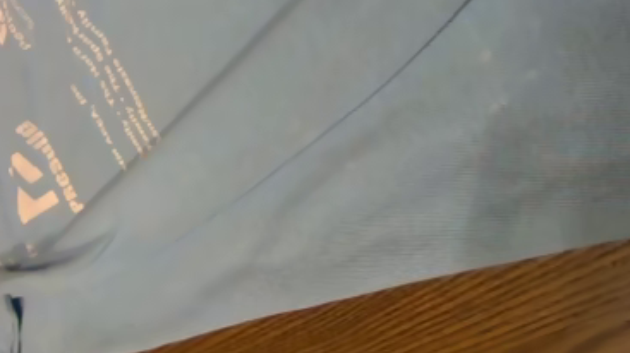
deeper object, point <610, 240> vs point <45, 292>: point <45, 292>
more remote of point <471, 268> and point <292, 299>: point <292, 299>
point <100, 17> distance to camera (millimetres): 242
depth to point <541, 266> (millimetres): 162
dist point <541, 266> to point <100, 17> (millimetres): 201
viewer distance to point <134, 204> (millimetres): 278
true distance point <610, 240> to point <471, 268> (millimetres): 44
